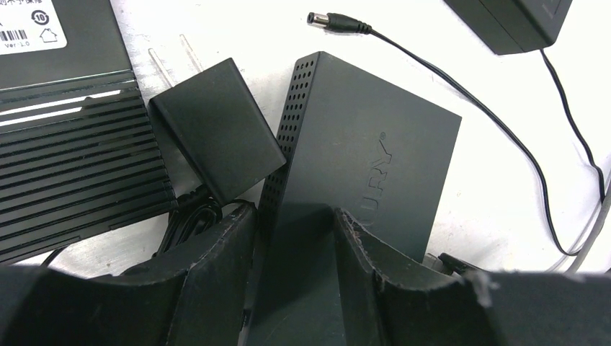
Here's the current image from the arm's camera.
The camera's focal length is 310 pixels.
the black power adapter @ (209,109) from gripper fingertips: 6.1 cm
the white label @ (30,27) from gripper fingertips: 11.4 cm
the black box @ (365,136) from gripper fingertips: 5.1 cm
